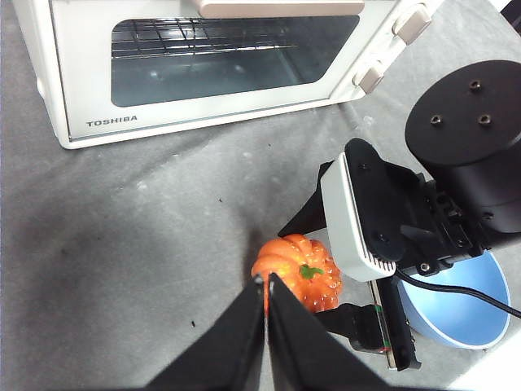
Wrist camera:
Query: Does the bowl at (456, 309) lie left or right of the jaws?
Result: Right, judging by the image.
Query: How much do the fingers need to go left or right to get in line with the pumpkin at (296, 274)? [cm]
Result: For the pumpkin at (296, 274): 2.3 centimeters right.
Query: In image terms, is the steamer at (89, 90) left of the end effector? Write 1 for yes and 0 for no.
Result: 1
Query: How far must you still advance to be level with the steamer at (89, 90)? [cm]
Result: Still 17.7 centimeters.
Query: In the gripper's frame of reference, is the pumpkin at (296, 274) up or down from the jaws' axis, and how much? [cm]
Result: Move the gripper 9.3 centimeters down.
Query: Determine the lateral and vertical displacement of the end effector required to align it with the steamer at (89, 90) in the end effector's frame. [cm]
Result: It's 13.0 centimeters left and 4.8 centimeters up.
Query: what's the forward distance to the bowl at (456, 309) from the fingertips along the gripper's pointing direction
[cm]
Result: Roughly 23.3 centimeters ahead of the tips.
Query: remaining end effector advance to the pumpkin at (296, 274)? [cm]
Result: 15.3 centimeters.
